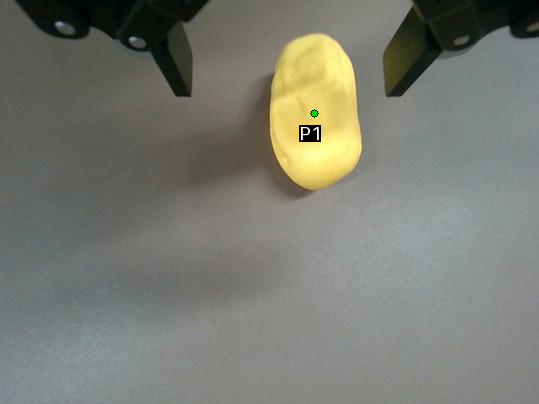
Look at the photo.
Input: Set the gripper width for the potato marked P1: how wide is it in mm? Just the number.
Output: 50
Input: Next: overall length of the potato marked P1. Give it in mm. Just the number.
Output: 87
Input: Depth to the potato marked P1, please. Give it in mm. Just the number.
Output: 176
